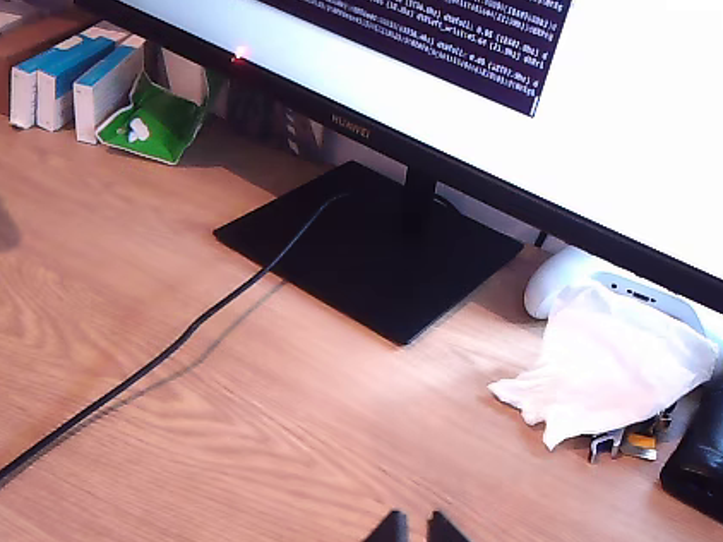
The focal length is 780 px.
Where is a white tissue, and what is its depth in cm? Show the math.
Pixel: (619, 359)
Edge pixels: (548, 448), (655, 309)
Size in pixels = sqrt((655 - 548)^2 + (448 - 309)^2) = 175 px
True size: about 11.2 cm
Distance = focal length * true size / size in pixels = 780 * 11.2 / 175 = 49.9 cm
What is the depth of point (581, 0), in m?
0.41
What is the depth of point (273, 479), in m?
0.43
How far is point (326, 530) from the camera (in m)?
0.41
